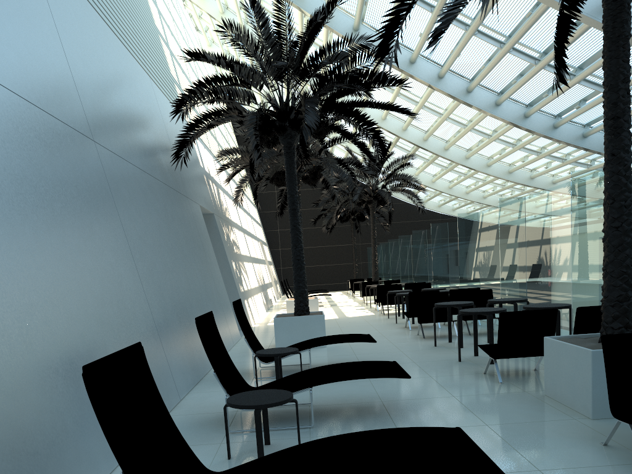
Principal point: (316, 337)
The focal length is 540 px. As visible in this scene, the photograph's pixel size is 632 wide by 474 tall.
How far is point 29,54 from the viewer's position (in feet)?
17.1

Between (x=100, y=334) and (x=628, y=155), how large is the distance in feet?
17.3

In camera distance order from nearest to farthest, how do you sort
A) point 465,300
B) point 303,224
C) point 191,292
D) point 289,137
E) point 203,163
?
point 191,292 < point 289,137 < point 465,300 < point 203,163 < point 303,224

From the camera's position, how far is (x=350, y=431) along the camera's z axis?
506 cm

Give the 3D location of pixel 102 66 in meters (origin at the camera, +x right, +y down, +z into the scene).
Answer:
(-3.06, -3.88, 7.71)

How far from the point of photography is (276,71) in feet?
32.7

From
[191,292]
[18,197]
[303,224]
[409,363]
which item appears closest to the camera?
[18,197]

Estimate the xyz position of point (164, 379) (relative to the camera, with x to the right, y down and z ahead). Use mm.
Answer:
(-1798, 507, 6384)

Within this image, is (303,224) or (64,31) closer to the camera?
(64,31)

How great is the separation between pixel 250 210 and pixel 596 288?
76.2 ft

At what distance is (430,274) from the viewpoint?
18.6 metres

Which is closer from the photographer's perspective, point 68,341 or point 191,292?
point 68,341

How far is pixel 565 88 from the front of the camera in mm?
13779

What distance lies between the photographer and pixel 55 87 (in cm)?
564

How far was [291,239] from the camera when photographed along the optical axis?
35.8ft

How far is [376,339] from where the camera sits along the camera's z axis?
444 inches

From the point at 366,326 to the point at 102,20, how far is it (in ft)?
28.0

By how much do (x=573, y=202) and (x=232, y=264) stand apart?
32.4 ft

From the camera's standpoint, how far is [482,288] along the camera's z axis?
43.0ft

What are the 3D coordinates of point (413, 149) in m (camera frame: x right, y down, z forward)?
(4.41, -8.45, 24.24)

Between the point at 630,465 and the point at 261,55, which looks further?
the point at 261,55

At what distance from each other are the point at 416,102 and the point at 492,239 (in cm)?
940

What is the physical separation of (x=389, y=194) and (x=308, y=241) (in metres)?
13.7
